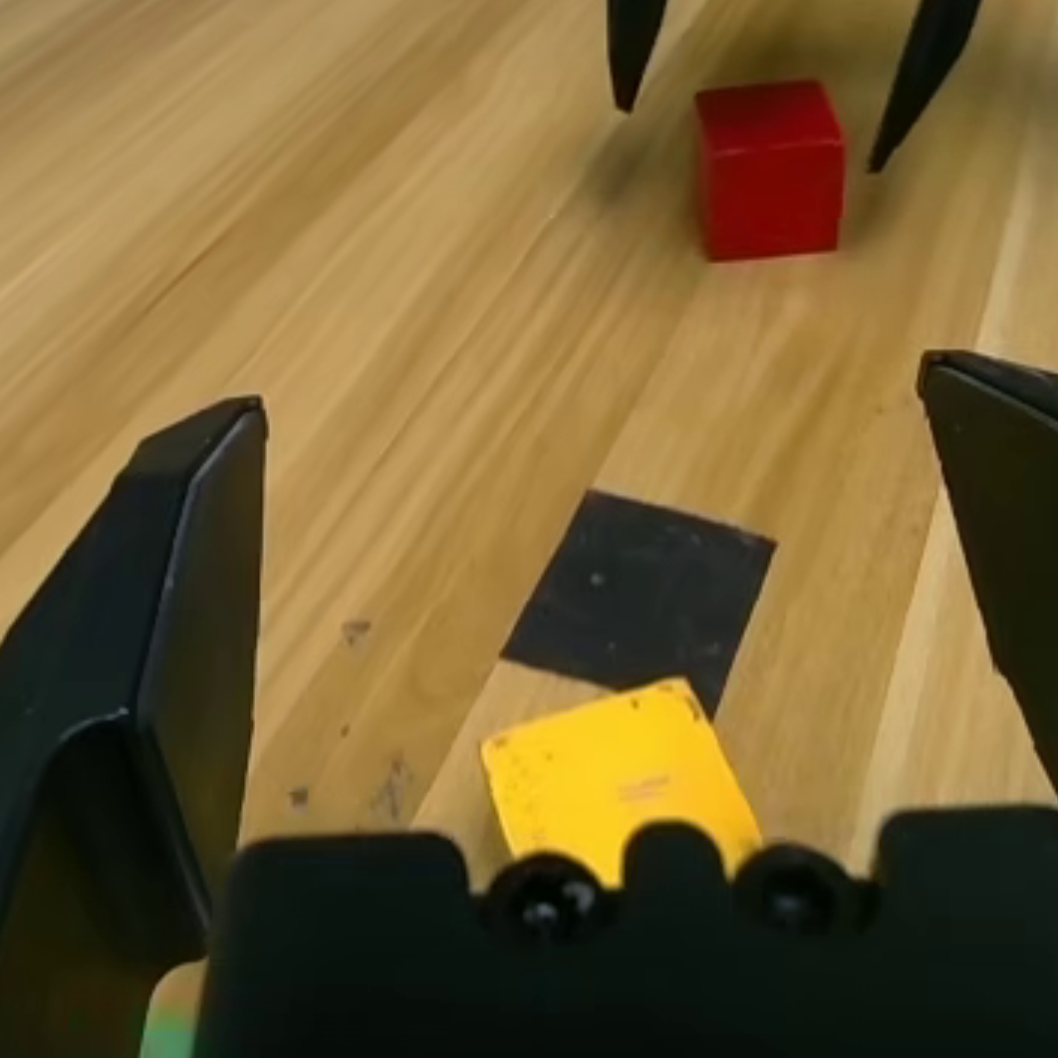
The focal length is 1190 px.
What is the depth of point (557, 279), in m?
0.367
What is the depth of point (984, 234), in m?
0.359
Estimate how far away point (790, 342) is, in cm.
33.3
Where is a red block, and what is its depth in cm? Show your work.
Location: (766, 138)
Endpoints: (769, 85), (774, 256)
Apparent span = √((774 − 769)² + (256 − 85)²) = 171 px
Real span ≈ 5.3 cm
Distance = focal length × real span / apparent span = 1190 × 5.3 / 171 = 36.9 cm
